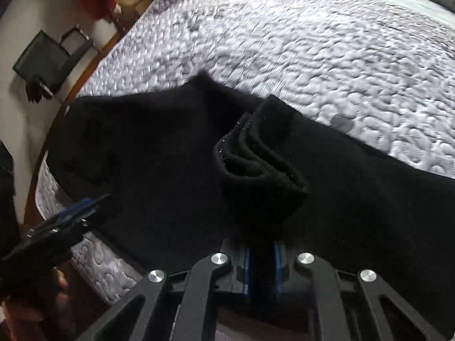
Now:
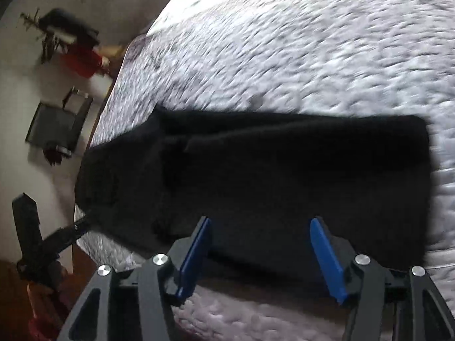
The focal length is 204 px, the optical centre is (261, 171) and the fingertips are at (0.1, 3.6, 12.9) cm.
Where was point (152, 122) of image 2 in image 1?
[187, 92]
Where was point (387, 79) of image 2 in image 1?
out of view
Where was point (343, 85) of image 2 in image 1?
[427, 144]
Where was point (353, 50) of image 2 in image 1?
[435, 111]
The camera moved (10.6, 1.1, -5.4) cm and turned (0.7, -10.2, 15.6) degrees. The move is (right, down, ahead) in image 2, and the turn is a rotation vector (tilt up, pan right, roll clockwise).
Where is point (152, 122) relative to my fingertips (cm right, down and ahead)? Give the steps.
Same point in image 1: (187, 92)
Lens distortion: too large to triangulate
Depth ~ 28.0 cm
Right of the camera ~ -17.3 cm
Down from the camera ~ -7.8 cm
Offset = (right, down, depth) - fingertips = (-17.3, -7.8, 28.0) - (0.1, 3.6, 12.9) = (-17.4, -11.4, 15.1) cm
Would closing now pinch that exact spot? no
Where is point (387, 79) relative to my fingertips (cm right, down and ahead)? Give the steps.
Same point in image 1: out of view, so can't triangulate
Depth ~ 16.6 cm
Right of the camera ~ 13.0 cm
Down from the camera ~ -9.5 cm
Offset = (right, down, depth) - fingertips = (13.0, -9.5, 16.6) - (0.1, 3.6, 12.9) = (12.9, -13.1, 3.7) cm
Would closing now pinch that exact spot? no
